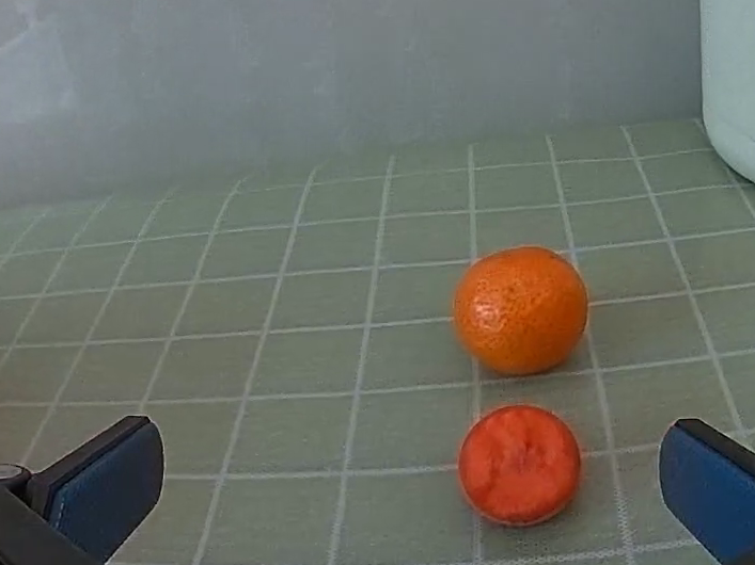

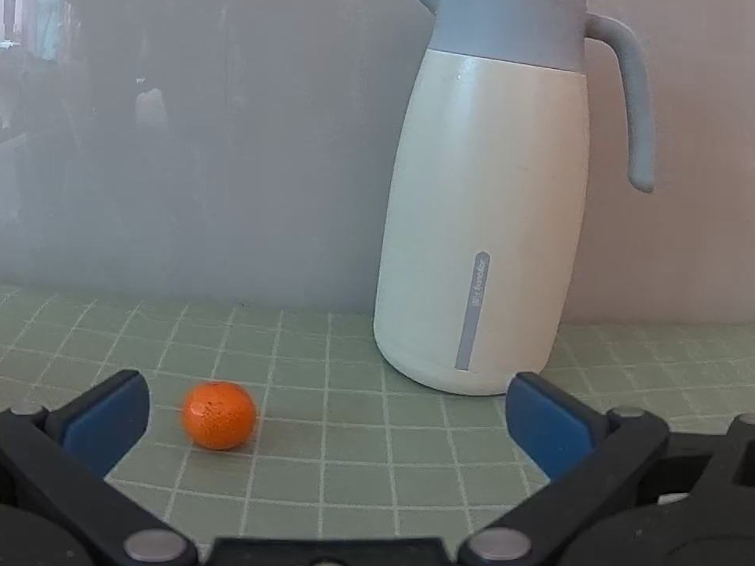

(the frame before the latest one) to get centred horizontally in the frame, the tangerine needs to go left.
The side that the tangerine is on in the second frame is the left.
